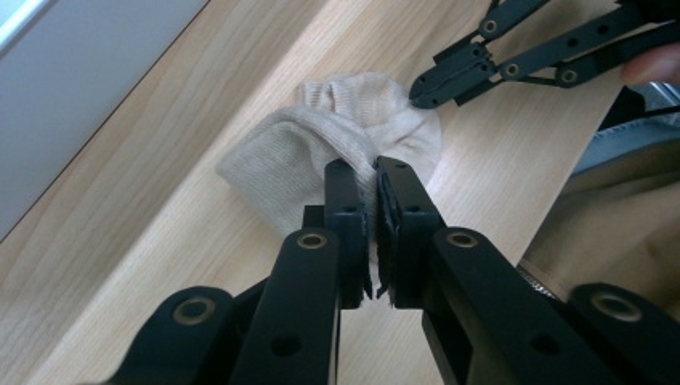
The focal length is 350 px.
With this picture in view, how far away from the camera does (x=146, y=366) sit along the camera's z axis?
4.8cm

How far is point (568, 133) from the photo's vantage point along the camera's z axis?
0.21 m

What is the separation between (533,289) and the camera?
60 mm

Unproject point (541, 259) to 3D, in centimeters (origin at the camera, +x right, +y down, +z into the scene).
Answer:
(13.6, 4.5, 23.4)

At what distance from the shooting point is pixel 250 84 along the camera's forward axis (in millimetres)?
177

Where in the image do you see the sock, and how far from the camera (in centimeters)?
(337, 145), 11.4 centimeters

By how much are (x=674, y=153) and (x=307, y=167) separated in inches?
12.42

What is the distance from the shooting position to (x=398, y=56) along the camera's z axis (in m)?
0.19

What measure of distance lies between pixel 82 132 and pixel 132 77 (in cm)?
3.2

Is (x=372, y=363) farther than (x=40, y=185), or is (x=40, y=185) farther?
(x=372, y=363)

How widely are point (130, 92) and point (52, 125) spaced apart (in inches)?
1.78

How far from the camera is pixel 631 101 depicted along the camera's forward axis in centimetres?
27.5

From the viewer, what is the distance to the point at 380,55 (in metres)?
0.19

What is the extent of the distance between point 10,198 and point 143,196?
4.6cm

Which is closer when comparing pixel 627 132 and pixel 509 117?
pixel 509 117

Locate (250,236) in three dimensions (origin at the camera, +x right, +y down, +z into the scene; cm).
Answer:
(-4.4, 2.2, 17.4)

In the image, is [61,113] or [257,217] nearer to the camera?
[61,113]

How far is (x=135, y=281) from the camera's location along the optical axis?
6.40 inches
